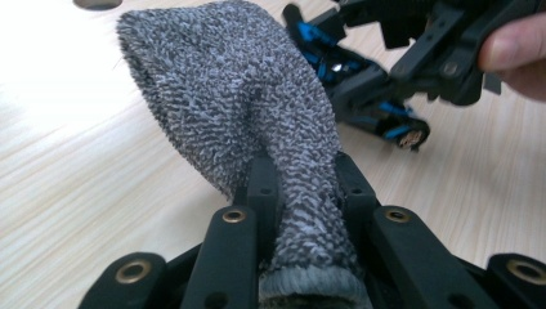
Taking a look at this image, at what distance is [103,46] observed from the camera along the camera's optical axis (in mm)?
273

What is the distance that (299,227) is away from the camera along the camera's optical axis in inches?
3.07

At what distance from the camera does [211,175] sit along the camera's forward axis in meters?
0.112

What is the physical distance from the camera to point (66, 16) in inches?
11.42

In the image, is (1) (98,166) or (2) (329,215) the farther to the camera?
(1) (98,166)

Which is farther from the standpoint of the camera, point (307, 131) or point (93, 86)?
point (93, 86)

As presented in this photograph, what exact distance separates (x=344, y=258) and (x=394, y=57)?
1.134ft

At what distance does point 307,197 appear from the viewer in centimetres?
8.3

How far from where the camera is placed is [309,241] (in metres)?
0.075

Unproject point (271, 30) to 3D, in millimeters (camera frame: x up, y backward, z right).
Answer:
(57, -127, -1)

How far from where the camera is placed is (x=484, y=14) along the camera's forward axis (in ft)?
0.452

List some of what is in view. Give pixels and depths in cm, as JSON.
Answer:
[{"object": "grey knitted sock", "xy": [232, 97], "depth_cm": 10.2}]

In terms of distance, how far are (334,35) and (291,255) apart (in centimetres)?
17.6

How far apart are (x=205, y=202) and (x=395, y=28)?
18.4cm

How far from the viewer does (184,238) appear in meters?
0.179

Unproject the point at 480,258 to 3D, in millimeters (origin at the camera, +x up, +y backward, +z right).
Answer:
(-77, -206, 155)

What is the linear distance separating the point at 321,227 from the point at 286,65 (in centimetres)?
6.7

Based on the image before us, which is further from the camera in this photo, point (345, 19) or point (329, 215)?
point (345, 19)
